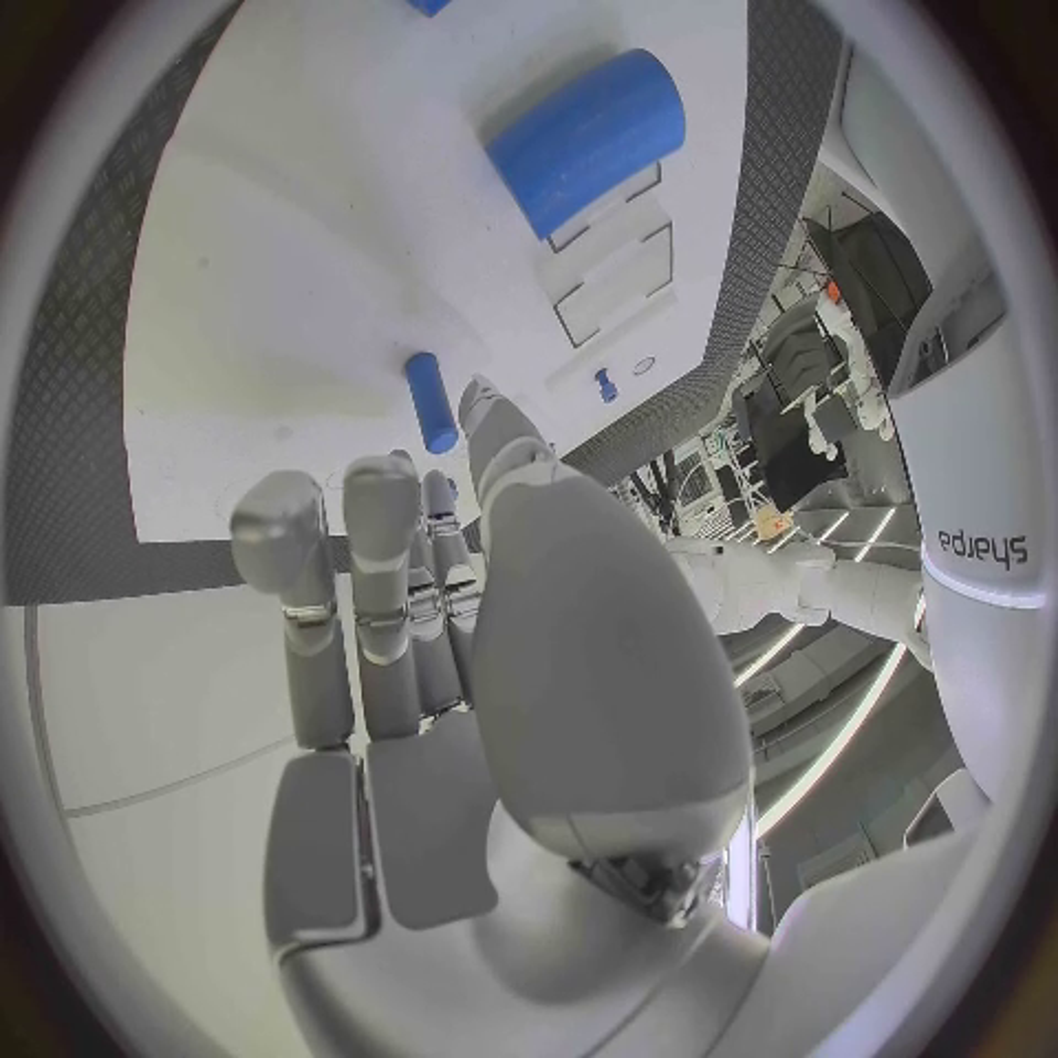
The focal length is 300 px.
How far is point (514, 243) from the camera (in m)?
0.11
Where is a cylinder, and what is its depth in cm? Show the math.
Position in the image: (424, 373)
Edge pixels: (419, 353), (444, 451)
Apparent size = sqrt((444 - 419)^2 + (451 - 353)^2) = 101 px
True size ≈ 4.4 cm
Distance = focal length * true size / apparent size = 300 * 4.4 / 101 = 13.1 cm
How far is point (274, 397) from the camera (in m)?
0.11
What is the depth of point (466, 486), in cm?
30.8
